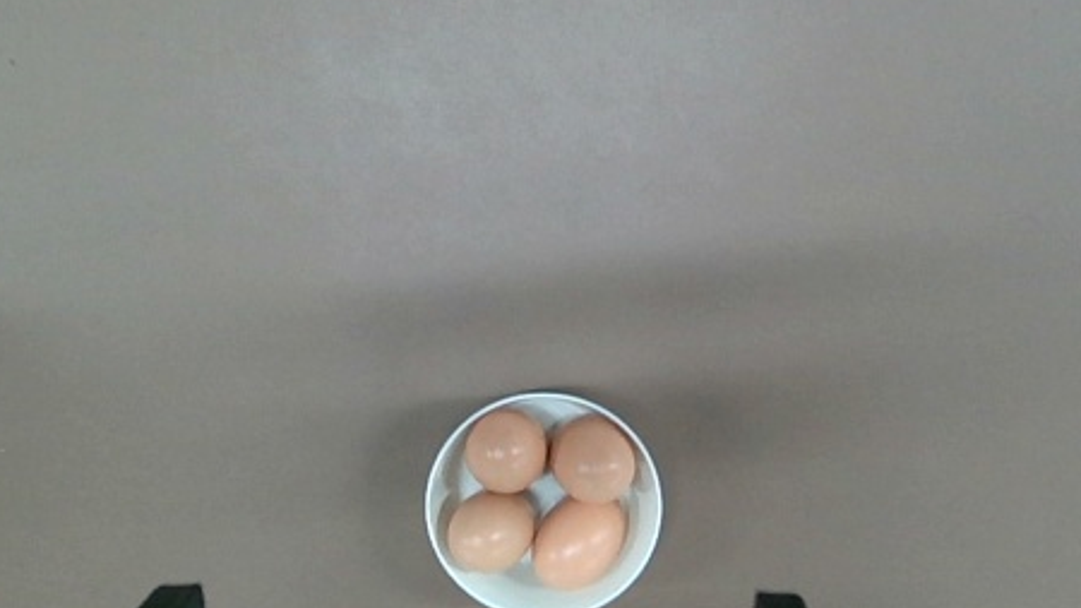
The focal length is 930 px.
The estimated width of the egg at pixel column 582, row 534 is 4.3 cm.
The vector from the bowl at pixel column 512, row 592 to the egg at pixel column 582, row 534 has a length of 5.3 cm.
